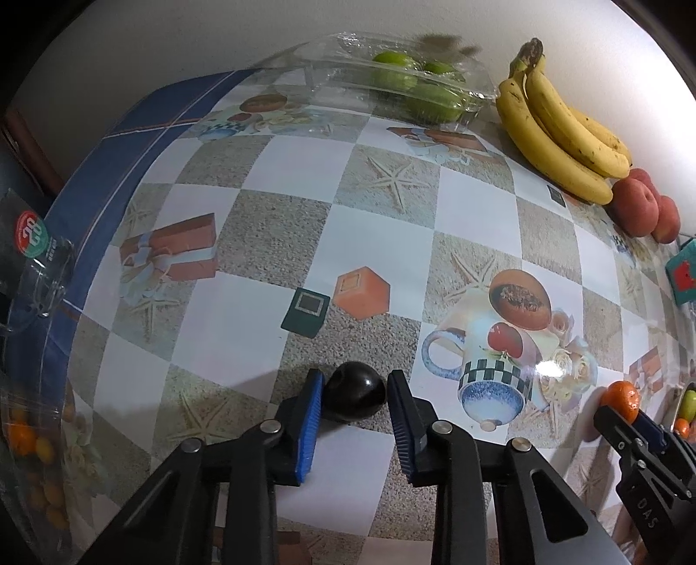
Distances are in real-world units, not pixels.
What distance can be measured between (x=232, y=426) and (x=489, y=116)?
0.371 meters

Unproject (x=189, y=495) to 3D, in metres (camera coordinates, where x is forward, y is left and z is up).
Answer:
(0.044, 0.040, -0.046)

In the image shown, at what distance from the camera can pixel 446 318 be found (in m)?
0.142

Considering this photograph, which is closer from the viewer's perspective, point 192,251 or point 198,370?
point 198,370

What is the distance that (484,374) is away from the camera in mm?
133

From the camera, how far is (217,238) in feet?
0.497

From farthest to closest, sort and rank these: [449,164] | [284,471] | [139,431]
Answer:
[449,164], [139,431], [284,471]

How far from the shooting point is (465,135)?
0.660ft

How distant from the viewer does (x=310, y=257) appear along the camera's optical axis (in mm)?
150

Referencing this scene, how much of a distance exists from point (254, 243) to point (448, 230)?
121mm

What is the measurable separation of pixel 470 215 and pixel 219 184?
0.181 meters

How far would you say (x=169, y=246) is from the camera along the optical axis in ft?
0.490

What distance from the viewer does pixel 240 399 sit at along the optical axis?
125 millimetres

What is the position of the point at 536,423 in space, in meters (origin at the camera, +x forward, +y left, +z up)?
(0.123, -0.112, -0.072)

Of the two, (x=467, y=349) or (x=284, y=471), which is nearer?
(x=284, y=471)

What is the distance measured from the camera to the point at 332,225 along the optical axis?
15.6 centimetres

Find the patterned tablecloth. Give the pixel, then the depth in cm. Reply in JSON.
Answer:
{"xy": [383, 230], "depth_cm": 15.6}

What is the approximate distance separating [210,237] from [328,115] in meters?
0.153

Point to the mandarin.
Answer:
(620,398)
